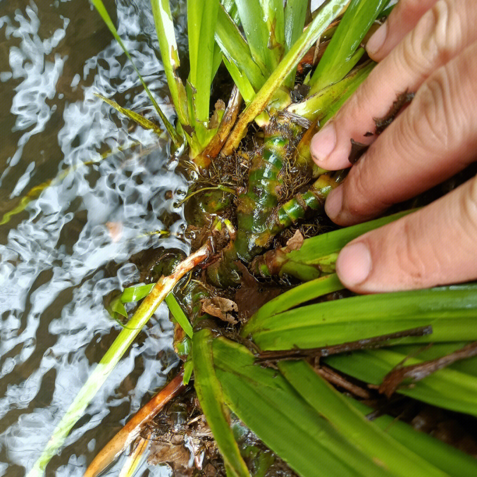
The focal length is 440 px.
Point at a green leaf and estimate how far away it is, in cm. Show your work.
Location: (337, 239)
Endpoints: (289, 259), (414, 209)
Size in the image = sqrt((414 - 289)^2 + (259 - 209)^2) = 135 px
True size: about 4.7 cm
Distance from the camera = focal length * true size / size in the image = 440 * 4.7 / 135 = 15.3 cm
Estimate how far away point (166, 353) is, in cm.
20.9
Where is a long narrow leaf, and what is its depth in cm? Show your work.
Location: (293, 300)
Endpoints: (240, 332), (337, 277)
Size in the image = sqrt((337 - 240)^2 + (332 - 277)^2) = 112 px
True size: about 3.8 cm
Distance from the camera = focal length * true size / size in the image = 440 * 3.8 / 112 = 14.9 cm
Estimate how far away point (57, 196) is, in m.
0.210
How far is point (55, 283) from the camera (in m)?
0.205
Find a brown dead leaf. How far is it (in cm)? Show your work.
Location: (252, 293)
Endpoints: (246, 267), (249, 317)
Size in the image = sqrt((249 - 246)^2 + (317 - 267)^2) = 50 px
True size: about 2.1 cm
Distance from the camera = focal length * true size / size in the image = 440 * 2.1 / 50 = 18.5 cm
